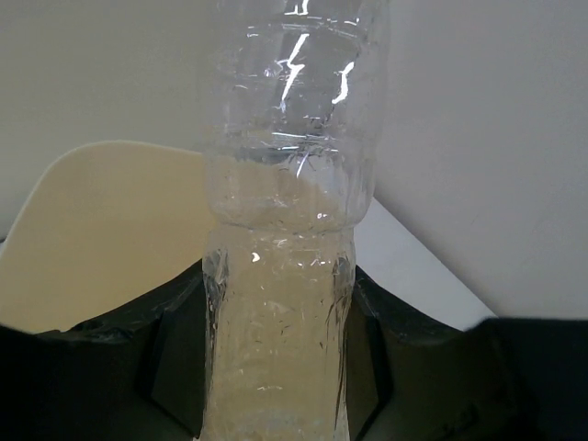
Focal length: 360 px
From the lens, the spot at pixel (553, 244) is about 21.6 inches away.
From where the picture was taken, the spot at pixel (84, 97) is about 14.6 inches away.
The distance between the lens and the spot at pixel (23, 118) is 13.6 inches.
